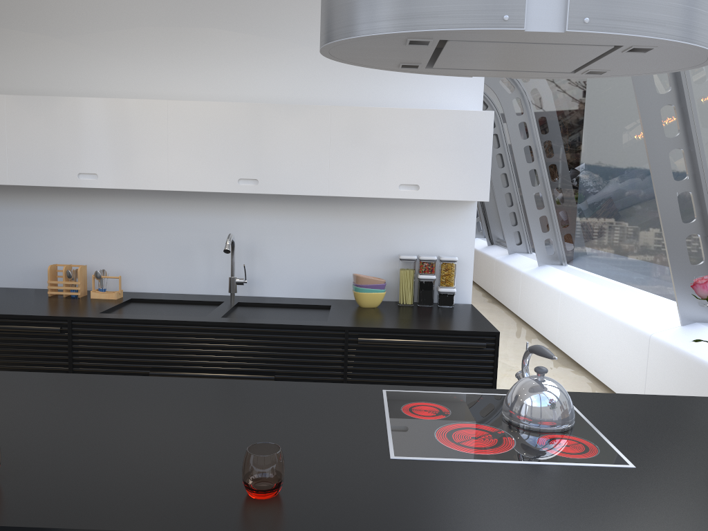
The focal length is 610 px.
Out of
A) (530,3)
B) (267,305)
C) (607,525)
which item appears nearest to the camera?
(607,525)

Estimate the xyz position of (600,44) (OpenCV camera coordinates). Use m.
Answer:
(0.63, -0.56, 1.56)

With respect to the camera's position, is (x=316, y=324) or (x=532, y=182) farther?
(x=532, y=182)

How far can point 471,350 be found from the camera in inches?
126

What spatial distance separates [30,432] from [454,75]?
5.48 ft

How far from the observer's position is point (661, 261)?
5021mm

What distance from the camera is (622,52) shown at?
5.34 feet

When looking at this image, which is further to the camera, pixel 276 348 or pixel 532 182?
pixel 532 182

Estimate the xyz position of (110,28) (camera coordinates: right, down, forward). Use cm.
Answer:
(-151, -147, 380)

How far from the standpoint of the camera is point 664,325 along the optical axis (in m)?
4.38

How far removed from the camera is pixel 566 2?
4.77 ft

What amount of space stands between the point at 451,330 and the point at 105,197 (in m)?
2.35

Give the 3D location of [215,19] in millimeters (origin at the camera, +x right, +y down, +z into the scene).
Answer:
(-856, -1522, 3785)

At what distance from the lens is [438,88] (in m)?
3.82

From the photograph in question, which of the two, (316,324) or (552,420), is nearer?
(552,420)

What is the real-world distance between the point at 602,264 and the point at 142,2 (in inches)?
194

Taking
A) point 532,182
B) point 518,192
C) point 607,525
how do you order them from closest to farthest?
point 607,525 < point 532,182 < point 518,192

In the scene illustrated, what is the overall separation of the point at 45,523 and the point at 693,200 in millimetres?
4242

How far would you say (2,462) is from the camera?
1.50 meters

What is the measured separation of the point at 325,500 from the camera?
1372 millimetres

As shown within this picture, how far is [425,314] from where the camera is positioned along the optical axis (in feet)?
11.7

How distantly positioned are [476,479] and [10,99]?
3374 mm

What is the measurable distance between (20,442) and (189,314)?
1.82 metres
